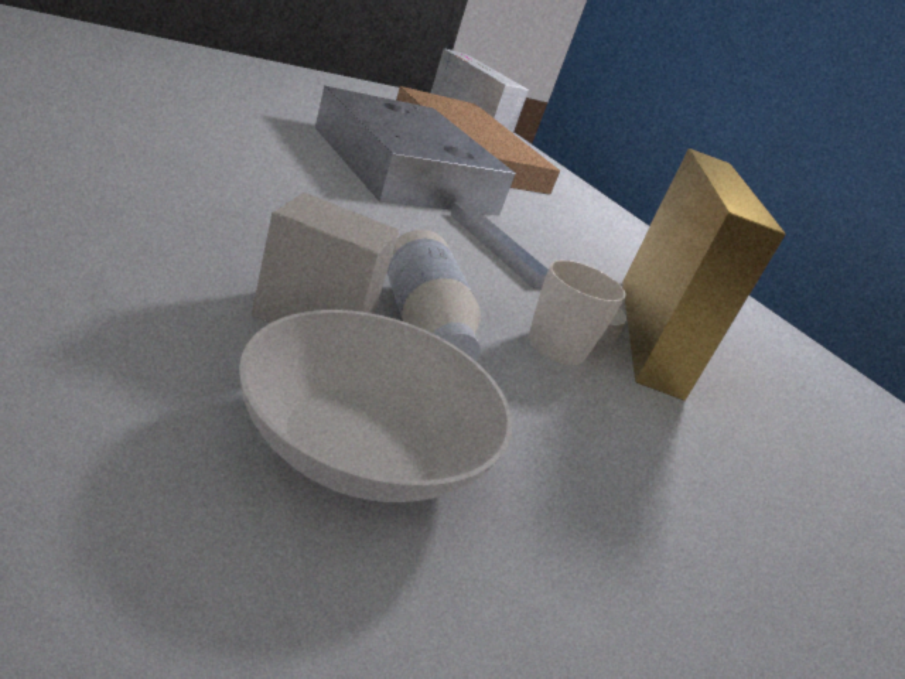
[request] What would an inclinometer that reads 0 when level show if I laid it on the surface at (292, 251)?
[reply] ~90°
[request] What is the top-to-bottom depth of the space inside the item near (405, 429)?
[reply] ~35 millimetres
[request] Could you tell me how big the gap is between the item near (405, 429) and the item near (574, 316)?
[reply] ~122 millimetres
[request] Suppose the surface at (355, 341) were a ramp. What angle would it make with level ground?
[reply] ~56°
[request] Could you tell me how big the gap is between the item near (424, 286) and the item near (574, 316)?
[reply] ~58 millimetres
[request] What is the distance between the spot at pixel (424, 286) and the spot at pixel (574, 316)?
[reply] ~114 millimetres
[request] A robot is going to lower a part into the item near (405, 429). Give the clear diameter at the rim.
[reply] ~133 millimetres
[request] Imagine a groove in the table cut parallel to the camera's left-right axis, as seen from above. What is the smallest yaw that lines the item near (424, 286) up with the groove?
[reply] ~76°
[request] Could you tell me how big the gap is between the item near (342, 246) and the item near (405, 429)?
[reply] ~17 millimetres
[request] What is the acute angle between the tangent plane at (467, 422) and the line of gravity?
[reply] ~42°
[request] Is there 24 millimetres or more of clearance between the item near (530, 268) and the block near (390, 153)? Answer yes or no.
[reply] No
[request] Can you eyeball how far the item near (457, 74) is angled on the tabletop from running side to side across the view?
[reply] ~56°
